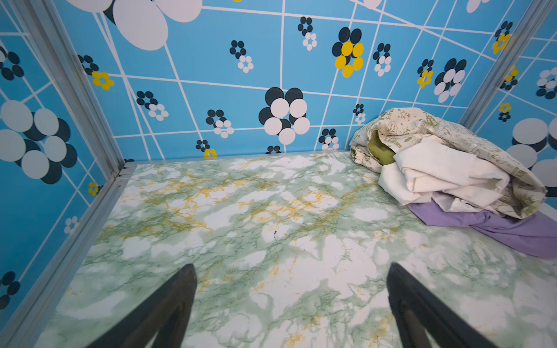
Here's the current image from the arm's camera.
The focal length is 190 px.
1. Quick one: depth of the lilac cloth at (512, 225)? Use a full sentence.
Looking through the camera, the lilac cloth at (512, 225) is about 0.418m away.
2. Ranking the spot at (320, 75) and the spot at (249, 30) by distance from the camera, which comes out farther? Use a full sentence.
Looking at the spot at (320, 75) and the spot at (249, 30), the one further back is the spot at (320, 75).
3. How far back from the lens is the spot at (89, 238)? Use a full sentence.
The estimated depth of the spot at (89, 238) from the camera is 0.364m.
